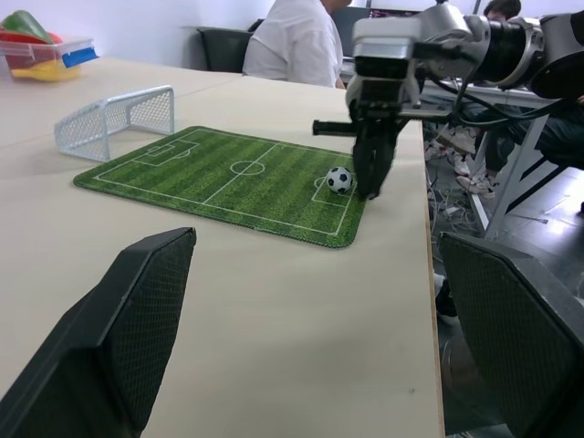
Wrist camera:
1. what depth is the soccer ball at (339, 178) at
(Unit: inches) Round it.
Approx. 12 inches
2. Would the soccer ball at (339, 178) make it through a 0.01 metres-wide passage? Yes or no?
No
